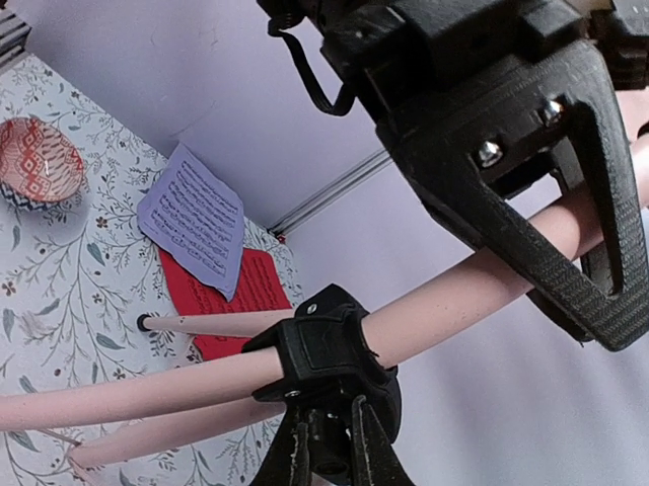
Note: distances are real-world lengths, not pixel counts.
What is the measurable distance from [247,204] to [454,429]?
647 millimetres

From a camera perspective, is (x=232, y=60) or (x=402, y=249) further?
(x=402, y=249)

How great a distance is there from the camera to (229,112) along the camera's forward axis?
62.8cm

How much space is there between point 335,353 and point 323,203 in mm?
759

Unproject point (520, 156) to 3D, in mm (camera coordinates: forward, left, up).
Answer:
(79, -51, 22)

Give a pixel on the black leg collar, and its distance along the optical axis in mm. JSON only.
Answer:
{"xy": [325, 349], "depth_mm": 89}

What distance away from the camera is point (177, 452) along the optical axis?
28.9cm

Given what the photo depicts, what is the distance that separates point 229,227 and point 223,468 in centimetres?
42.7

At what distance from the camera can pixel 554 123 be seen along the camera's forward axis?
71mm

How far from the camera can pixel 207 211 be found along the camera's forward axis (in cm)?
61.2

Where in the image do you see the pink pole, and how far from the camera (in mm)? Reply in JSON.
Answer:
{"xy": [456, 299], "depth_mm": 90}

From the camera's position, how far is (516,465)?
1.215ft

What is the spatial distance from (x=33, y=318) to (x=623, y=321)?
389 millimetres

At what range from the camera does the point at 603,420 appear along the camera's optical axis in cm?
32.7

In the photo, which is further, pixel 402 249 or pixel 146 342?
pixel 402 249

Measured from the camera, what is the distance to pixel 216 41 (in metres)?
0.515

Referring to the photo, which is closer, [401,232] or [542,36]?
[542,36]

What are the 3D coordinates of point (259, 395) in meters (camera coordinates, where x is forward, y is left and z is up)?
(0.084, 0.018, -0.041)

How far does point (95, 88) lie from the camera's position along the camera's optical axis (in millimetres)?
496
